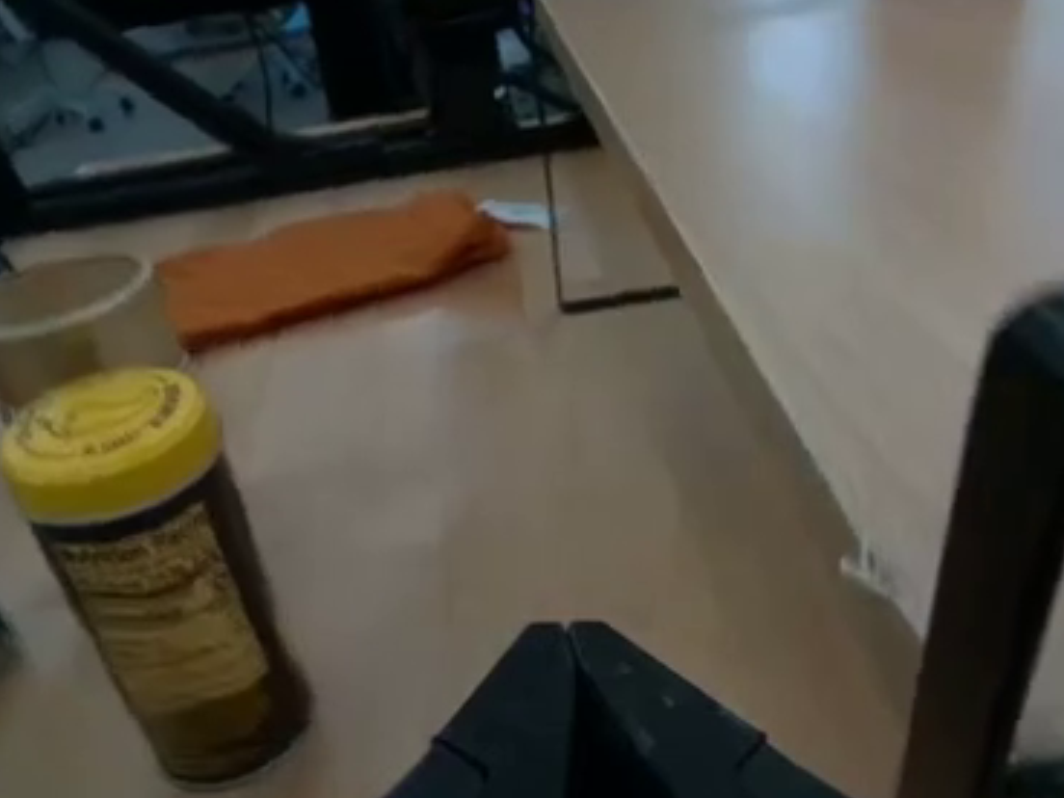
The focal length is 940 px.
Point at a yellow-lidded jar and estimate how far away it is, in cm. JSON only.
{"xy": [114, 466], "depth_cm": 20.3}
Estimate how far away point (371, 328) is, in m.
0.488
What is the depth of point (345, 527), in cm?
35.2
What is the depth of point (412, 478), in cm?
37.3
